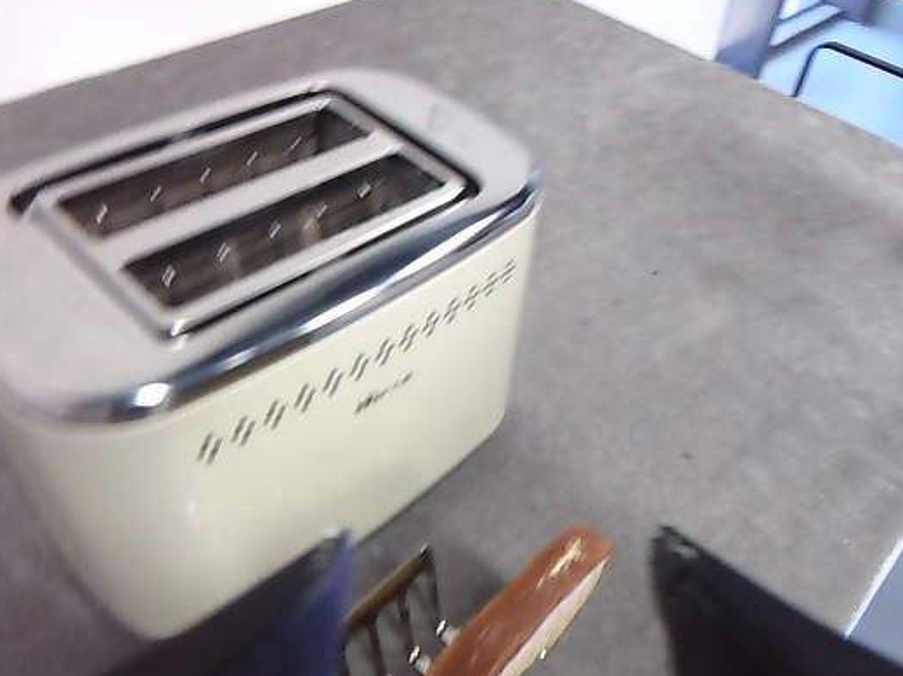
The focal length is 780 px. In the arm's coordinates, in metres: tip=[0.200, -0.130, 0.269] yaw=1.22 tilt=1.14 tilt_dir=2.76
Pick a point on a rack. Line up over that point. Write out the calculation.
Rack: pixel (385, 649)
Going straight down, the gripper lands: below the picture
Offset right in the picture ≈ -0.043 m
Offset up in the picture ≈ 0.111 m
Picture right, in the arm's axes = (cos(yaw), sin(yaw)) = (cos(1.22), sin(1.22)) = (0.344, 0.939)
Picture up, in the arm's axes = (-sin(yaw), cos(yaw)) = (-0.939, 0.344)
Move = offset right × picture right + offset up × picture up = -0.043 × (0.344, 0.939) + 0.111 × (-0.939, 0.344) = (-0.119, -0.002) m
Target = tip + move = (0.200, -0.130) + (-0.119, -0.002) = (0.081, -0.132) m
Distance to move = √((-0.119)² + (-0.002)²) = 0.119 m
Already lined up (within 0.02 m)? 0.119 ≥ 0.02, so no
